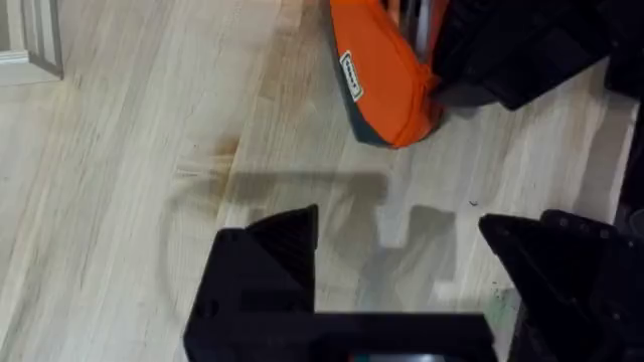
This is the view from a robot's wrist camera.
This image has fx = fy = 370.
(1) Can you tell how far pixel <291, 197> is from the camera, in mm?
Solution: About 330 millimeters.
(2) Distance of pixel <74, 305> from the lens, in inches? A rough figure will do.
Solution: About 13 inches from the camera.
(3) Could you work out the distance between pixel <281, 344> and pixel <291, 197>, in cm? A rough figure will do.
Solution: Roughly 23 centimeters.
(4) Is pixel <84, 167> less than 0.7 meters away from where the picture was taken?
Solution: yep
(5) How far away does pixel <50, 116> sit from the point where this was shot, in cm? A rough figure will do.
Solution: About 32 centimeters from the camera.
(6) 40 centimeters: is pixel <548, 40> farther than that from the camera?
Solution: nope
